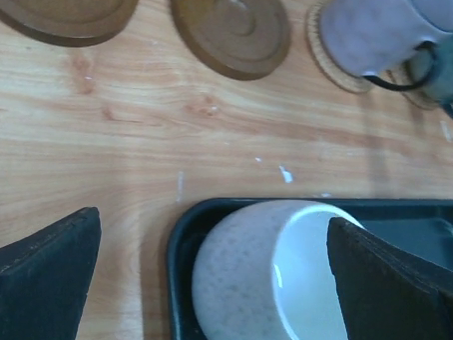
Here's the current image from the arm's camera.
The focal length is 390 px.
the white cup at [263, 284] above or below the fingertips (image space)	below
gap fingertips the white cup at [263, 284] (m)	0.046
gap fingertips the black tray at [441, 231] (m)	0.333
